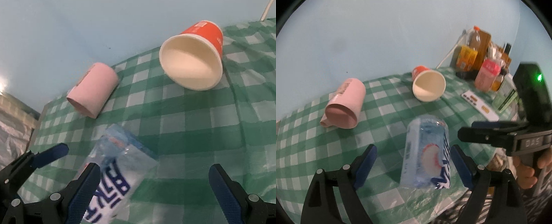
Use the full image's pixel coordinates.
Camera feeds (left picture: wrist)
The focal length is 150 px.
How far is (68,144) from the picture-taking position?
0.316m

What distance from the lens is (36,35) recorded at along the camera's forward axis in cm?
32.6

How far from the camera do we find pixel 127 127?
24.6 centimetres

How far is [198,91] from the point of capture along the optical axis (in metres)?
0.211

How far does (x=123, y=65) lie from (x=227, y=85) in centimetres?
25.7

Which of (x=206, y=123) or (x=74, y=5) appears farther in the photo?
(x=74, y=5)

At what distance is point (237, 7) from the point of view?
219 millimetres

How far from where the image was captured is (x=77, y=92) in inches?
10.39

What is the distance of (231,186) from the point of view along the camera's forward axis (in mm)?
71

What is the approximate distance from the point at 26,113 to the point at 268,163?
0.802m

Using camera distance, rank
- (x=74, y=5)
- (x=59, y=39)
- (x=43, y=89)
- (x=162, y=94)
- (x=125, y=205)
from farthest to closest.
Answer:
(x=43, y=89) > (x=59, y=39) > (x=74, y=5) > (x=162, y=94) > (x=125, y=205)

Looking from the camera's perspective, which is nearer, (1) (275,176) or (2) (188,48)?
(1) (275,176)

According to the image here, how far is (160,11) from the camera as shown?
0.895 feet

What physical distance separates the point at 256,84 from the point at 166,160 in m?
0.159

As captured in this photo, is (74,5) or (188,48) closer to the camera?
(188,48)

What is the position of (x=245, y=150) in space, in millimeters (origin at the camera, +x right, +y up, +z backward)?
(114, -39, -132)

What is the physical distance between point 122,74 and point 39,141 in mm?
350

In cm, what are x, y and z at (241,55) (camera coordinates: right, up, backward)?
(16.6, 9.8, -20.0)

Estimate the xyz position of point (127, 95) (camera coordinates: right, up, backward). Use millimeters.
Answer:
(-21, 32, -293)

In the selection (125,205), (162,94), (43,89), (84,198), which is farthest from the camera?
(43,89)

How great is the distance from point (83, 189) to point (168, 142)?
0.132 metres

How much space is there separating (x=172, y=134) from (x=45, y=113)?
514 millimetres

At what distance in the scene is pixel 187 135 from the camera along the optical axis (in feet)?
0.597
